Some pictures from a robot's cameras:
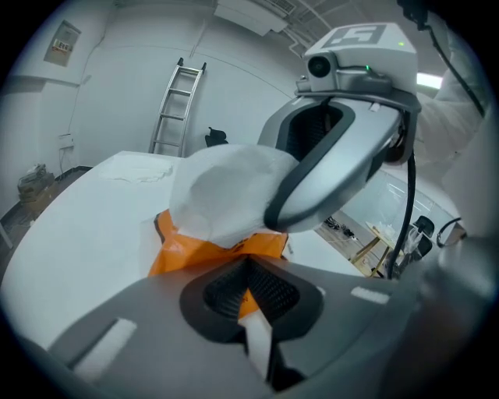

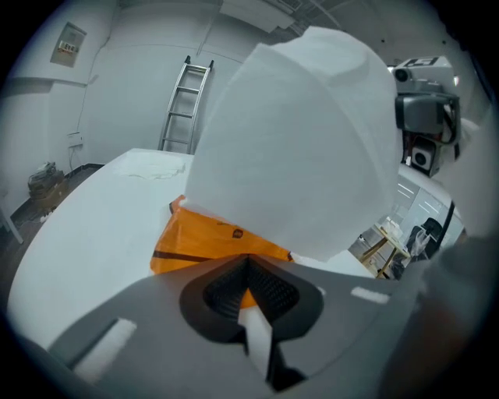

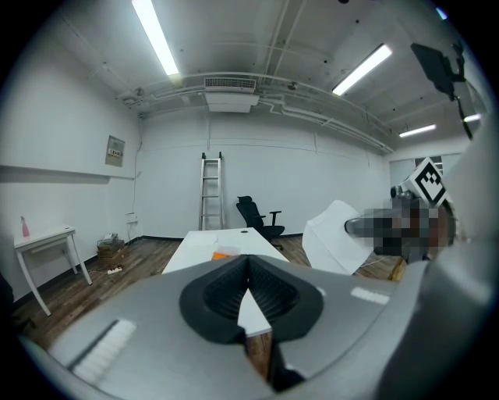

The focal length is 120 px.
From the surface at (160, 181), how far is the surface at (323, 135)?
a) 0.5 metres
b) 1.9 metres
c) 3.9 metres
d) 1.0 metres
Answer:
c)
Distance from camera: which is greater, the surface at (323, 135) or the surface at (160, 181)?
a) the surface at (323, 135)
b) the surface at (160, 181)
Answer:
a)
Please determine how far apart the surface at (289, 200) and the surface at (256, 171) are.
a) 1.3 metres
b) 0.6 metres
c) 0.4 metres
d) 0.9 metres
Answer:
d)
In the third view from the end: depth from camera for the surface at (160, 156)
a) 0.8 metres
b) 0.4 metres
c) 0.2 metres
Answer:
b)
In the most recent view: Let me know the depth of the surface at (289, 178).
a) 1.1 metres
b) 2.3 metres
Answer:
b)
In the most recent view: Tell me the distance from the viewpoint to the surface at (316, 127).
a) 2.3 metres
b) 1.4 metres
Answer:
a)
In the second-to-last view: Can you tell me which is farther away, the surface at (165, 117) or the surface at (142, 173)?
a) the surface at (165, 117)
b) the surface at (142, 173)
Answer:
a)
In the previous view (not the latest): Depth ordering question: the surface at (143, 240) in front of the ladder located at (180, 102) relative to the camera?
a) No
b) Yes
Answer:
b)
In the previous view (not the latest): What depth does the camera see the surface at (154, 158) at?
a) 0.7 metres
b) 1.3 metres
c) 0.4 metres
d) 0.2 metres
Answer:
c)
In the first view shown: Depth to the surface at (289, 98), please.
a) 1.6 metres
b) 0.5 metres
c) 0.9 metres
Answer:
a)
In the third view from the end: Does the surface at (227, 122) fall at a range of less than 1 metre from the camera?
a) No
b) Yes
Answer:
a)
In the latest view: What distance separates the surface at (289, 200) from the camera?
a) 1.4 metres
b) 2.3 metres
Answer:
b)
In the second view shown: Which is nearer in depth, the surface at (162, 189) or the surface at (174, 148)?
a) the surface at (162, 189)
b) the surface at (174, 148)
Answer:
a)
